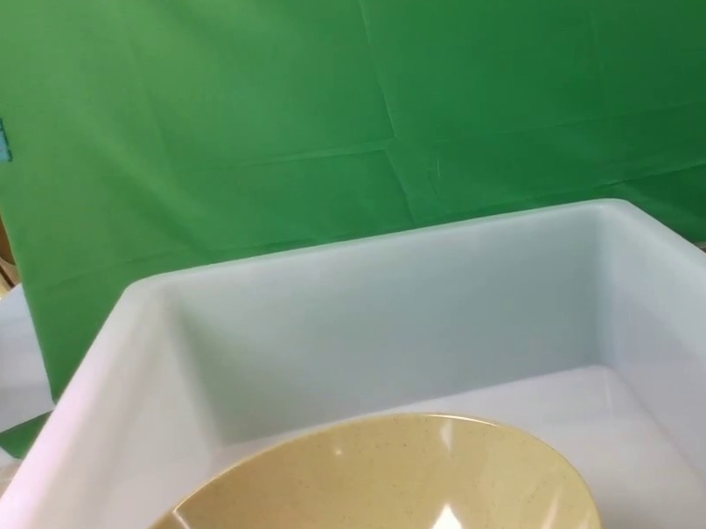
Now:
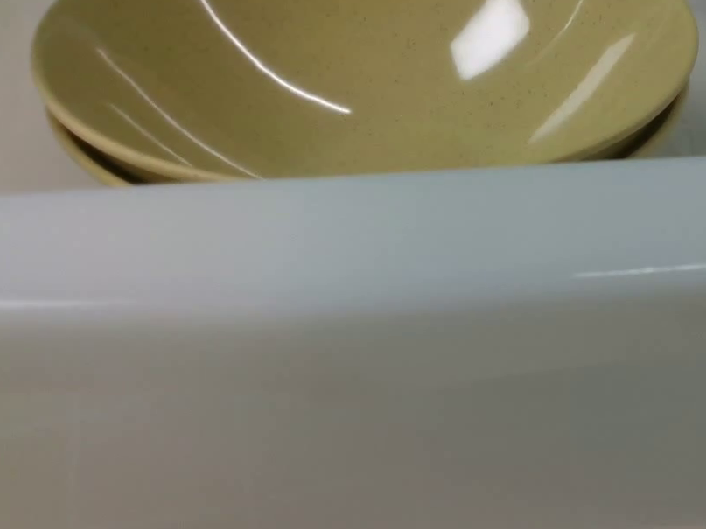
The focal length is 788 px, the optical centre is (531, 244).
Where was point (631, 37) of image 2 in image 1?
[550, 522]
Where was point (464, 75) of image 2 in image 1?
out of view
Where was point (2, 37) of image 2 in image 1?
out of view
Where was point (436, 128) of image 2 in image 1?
out of view
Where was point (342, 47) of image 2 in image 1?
out of view
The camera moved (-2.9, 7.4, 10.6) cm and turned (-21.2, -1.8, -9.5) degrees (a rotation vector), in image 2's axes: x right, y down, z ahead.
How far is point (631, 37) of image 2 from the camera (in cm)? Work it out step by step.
Match in image 1: (550, 522)
Lens distortion: small
Corrected for the turn = (550, 522) rotated by (21.2, 1.8, 9.5) degrees = (553, 222)
Parallax in y = 222 - 37 = 185 px
Pixels from centre = 222 - 244 = -22 px
Depth = (focal length * move down - pixels from centre * move ahead) / parallax = (788 * 7.4 - (-22) * 10.6) / 185 = (5831.2 - (-233.2)) / 185 = 6064.4 / 185 = 32.8 cm
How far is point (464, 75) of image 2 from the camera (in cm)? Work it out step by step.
Match in image 1: out of view, so can't triangulate
Depth by eye: about 37.9 cm
